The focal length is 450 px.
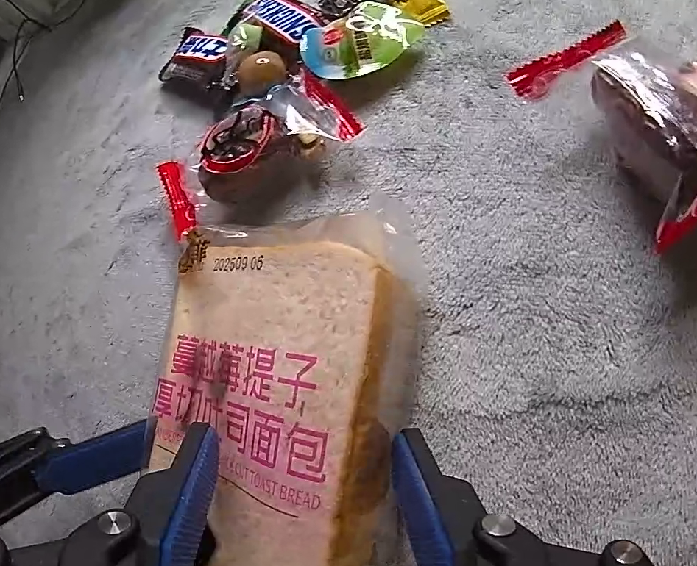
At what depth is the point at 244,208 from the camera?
0.624 feet

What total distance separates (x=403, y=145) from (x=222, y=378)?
0.105 m

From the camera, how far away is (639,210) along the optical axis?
119mm

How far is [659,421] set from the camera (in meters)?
0.100

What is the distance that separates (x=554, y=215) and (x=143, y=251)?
0.189m

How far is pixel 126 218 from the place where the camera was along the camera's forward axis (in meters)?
0.233

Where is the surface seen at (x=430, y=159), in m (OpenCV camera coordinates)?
(0.030, -0.045, 0.157)

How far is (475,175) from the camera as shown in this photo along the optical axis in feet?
0.484

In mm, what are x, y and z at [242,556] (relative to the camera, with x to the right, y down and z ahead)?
(-28, 76, 107)

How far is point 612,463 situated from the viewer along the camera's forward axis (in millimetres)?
103

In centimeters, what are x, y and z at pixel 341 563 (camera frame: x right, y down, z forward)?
(0.0, 7.1, 10.0)

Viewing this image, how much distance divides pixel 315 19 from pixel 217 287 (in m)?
0.139

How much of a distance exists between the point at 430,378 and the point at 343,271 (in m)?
0.046

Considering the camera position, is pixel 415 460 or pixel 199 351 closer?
pixel 415 460

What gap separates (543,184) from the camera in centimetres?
13.6

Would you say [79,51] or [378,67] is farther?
[79,51]

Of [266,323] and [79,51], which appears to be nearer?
[266,323]

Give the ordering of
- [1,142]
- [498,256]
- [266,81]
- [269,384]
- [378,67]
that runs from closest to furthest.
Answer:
1. [269,384]
2. [498,256]
3. [378,67]
4. [266,81]
5. [1,142]

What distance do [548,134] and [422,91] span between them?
2.12 inches

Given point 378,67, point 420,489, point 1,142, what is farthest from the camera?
point 1,142

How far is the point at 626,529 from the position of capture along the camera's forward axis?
94mm

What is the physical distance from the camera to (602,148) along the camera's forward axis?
0.425 feet

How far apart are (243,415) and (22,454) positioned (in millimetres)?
106
